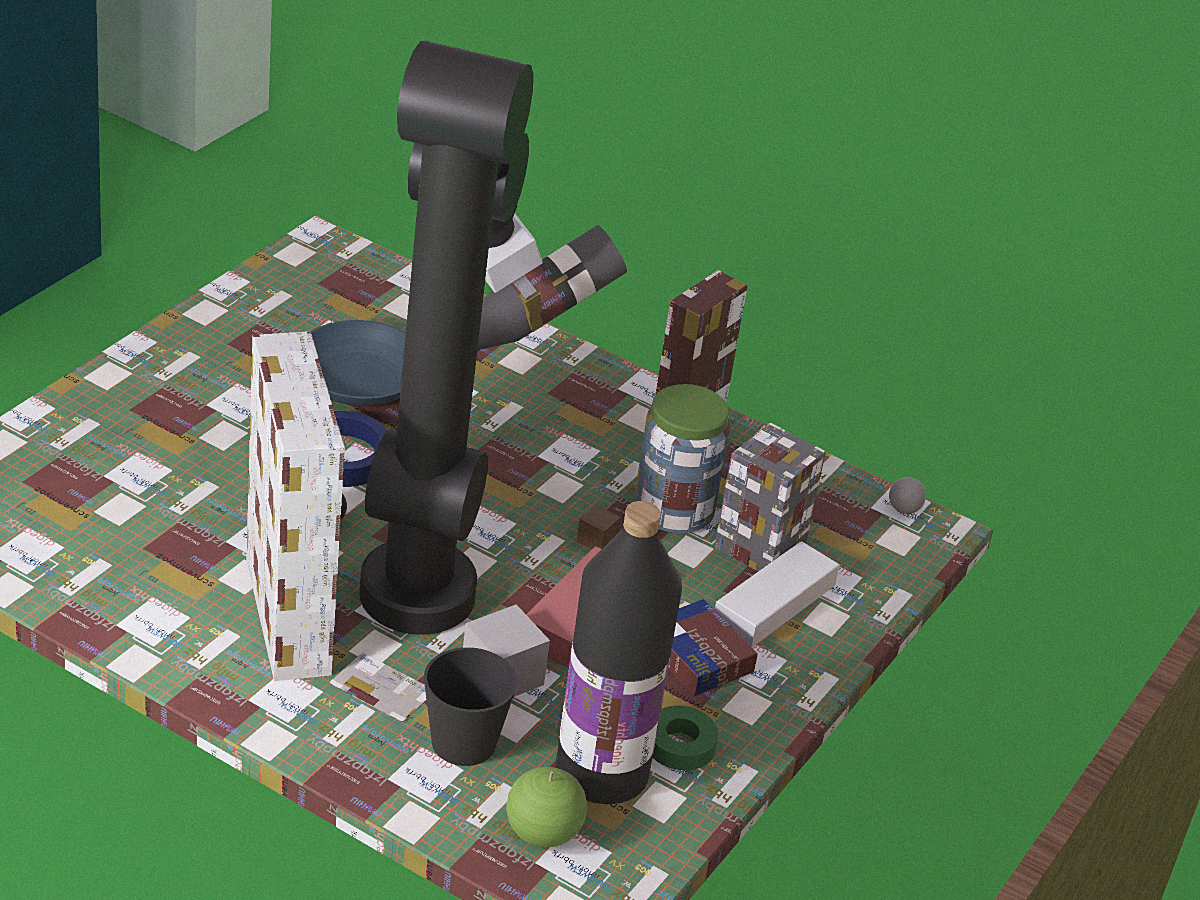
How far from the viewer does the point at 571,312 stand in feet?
14.118

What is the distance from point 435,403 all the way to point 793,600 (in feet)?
1.463

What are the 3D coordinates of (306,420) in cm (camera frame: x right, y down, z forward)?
(-26.3, -2.6, 212.0)

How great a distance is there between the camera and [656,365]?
165.42 inches

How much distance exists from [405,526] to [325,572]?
4.71 inches

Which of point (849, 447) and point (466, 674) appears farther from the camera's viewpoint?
point (849, 447)

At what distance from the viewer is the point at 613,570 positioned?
2031 millimetres

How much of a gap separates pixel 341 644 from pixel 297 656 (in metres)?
0.073

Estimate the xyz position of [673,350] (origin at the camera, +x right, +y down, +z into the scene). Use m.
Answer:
(0.079, -0.107, 2.540)

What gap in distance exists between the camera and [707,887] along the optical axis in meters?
3.240

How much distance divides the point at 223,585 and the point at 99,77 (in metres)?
2.518

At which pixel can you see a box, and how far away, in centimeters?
(768, 496), 240.1 centimeters

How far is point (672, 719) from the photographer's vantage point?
2.243 metres

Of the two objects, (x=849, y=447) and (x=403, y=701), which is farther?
(x=849, y=447)

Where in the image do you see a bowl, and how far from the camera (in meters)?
(360, 361), 2.666 meters

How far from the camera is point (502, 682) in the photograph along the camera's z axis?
2.195 m

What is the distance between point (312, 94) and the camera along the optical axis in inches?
189.76

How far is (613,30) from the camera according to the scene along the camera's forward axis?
5185 millimetres

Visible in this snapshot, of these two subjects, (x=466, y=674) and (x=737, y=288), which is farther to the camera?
(x=737, y=288)
